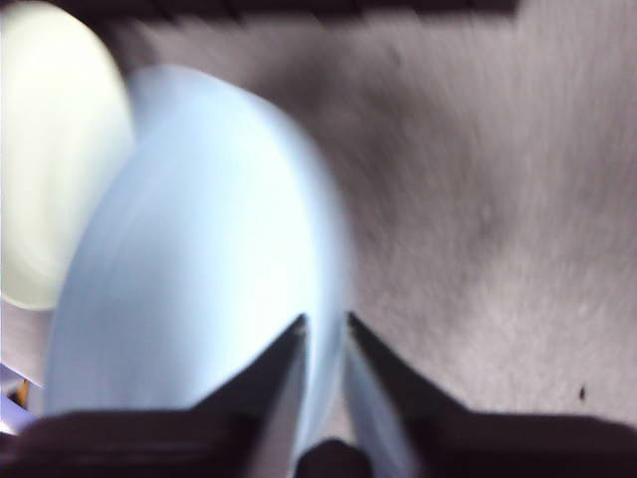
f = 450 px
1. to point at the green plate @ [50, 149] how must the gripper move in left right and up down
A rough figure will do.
Needs 206 mm left and 12 mm up to point at the green plate @ [50, 149].
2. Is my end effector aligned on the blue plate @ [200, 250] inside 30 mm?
no
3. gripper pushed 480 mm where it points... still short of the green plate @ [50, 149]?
no
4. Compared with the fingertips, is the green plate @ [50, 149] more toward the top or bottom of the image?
The green plate @ [50, 149] is closer to the top edge than the fingertips.
